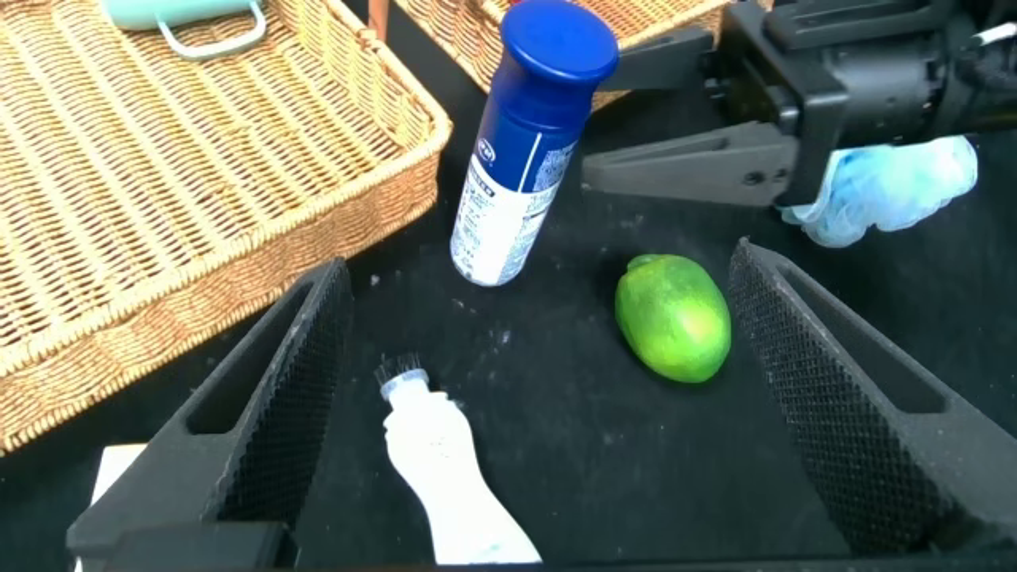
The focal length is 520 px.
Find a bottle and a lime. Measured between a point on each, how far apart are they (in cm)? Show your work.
Bottle: pixel (560, 56), depth: about 20.0 cm
Lime: pixel (672, 315), depth: about 29.4 cm
Gap in the image plane: about 13.1 cm
Depth gap = 29.4 - 20.0 = 9.4 cm
Straight-line distance = sqrt(gap in the image plane^2 + depth gap^2) = sqrt(13.1^2 + 9.4^2) = 16.1 cm
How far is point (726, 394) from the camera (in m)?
0.34
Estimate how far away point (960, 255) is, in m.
0.45
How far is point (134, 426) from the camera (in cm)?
25.9
